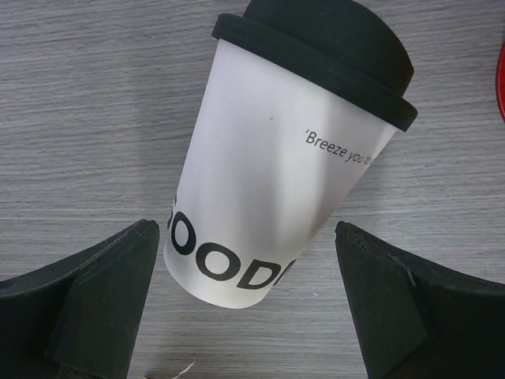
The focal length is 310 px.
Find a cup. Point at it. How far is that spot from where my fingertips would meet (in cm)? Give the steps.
Where the fingertips would meet: at (246, 229), depth: about 14.9 cm
Cup: at (304, 104), depth: about 10.0 cm
Ahead = object depth - fingertip depth = 10.0 - 14.9 = -4.9 cm
Right of the fingertips: about 2.0 cm
Down from the fingertips: about -4.6 cm
Straight-line distance = sqrt(ahead^2 + right^2 + down^2) = sqrt((-4.9)^2 + 2.0^2 + (-4.6)^2) = 7.0 cm
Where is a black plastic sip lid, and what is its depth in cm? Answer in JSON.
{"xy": [332, 43], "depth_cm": 9.7}
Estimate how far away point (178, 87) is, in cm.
18.3
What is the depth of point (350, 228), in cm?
13.3
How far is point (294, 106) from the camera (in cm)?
10.0
